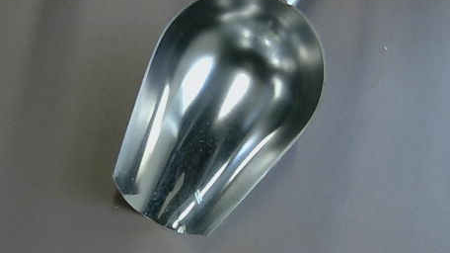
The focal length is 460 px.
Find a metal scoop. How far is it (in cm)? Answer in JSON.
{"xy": [229, 94], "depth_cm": 27.5}
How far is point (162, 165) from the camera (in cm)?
27.2
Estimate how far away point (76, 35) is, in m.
0.297
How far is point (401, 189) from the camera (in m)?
0.293
